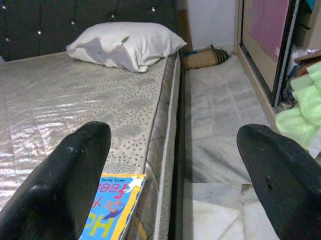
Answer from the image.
Q1. What is the true length of the soft white pillow near (x=125, y=45), not its size in pixels in m? Return JSON.
A1. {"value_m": 0.676}

